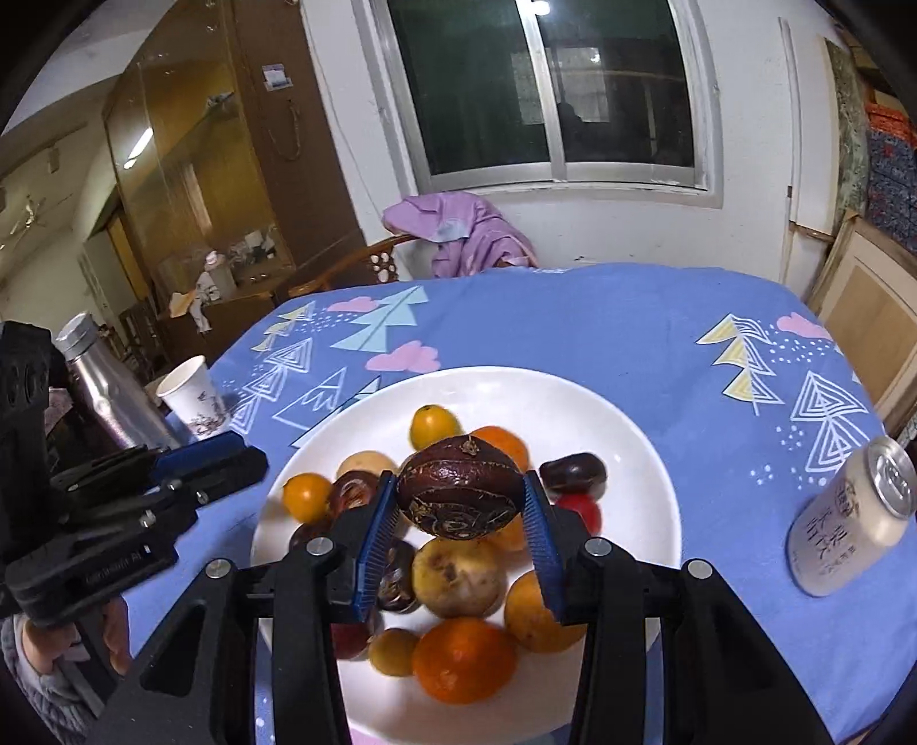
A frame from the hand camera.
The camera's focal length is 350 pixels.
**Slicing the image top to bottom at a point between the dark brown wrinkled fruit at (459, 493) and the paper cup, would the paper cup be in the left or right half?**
left

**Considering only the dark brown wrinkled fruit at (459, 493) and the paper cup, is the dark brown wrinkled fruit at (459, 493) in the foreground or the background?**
the foreground

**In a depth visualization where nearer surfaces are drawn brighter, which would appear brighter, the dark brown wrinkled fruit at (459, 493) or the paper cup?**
the dark brown wrinkled fruit

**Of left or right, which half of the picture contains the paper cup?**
left

